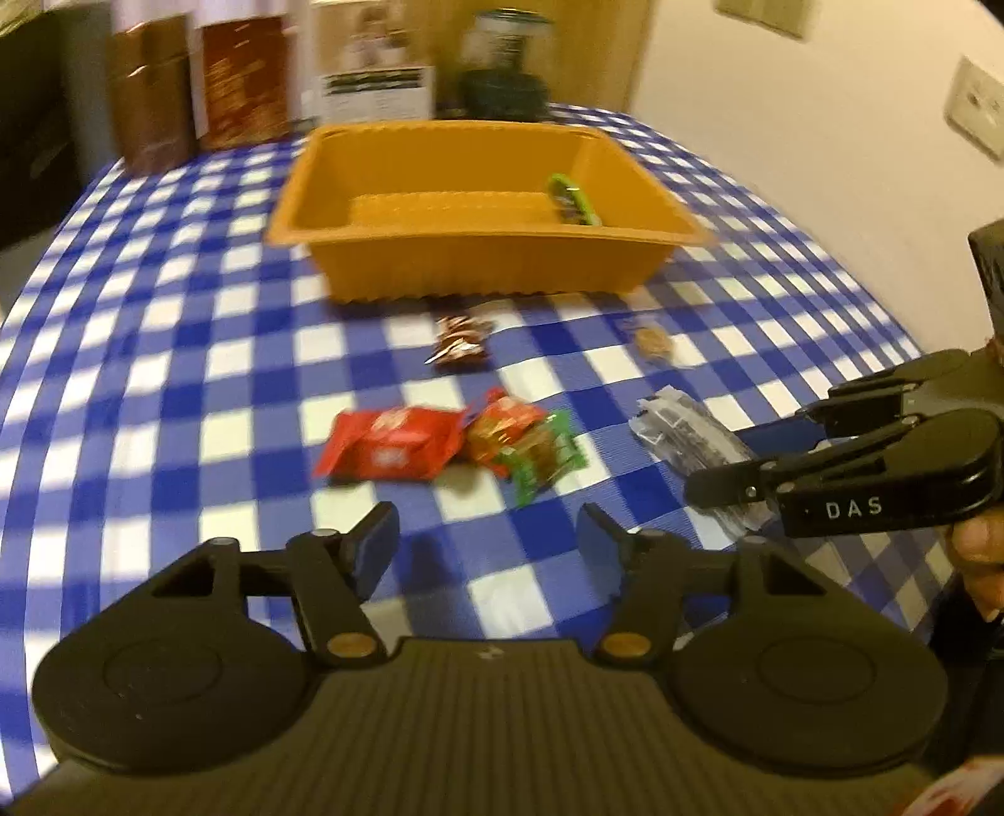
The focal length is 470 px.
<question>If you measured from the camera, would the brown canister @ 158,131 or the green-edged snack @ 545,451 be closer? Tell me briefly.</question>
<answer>It looks like the green-edged snack is nearer.</answer>
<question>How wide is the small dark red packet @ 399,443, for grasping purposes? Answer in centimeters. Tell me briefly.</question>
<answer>Probably around 3.0 cm.</answer>
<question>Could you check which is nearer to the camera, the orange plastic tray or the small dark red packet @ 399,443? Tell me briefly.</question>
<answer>Closer: the small dark red packet</answer>
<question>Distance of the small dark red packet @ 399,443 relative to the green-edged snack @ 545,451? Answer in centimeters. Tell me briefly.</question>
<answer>Best guess: 6.5 cm.</answer>
